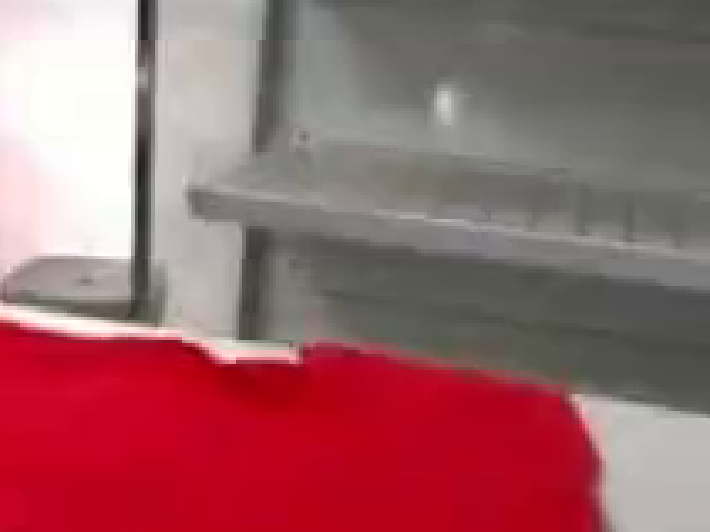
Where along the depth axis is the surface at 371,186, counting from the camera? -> 1.48 m
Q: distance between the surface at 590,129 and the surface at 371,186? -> 0.35 m
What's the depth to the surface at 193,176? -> 1.41 m
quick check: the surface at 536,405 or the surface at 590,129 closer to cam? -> the surface at 536,405
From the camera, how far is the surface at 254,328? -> 1.78 m
